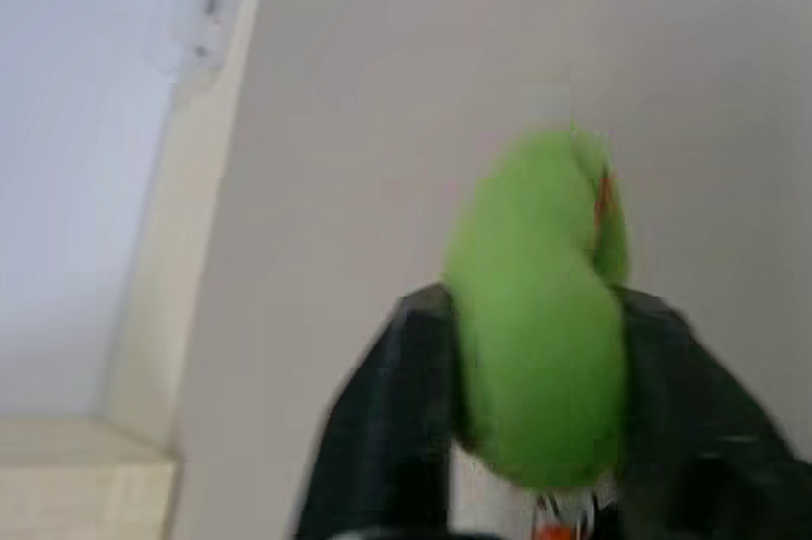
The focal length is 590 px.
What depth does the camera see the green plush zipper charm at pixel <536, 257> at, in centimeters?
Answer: 7.8 centimeters
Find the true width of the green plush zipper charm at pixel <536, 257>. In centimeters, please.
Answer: 2.2 centimeters
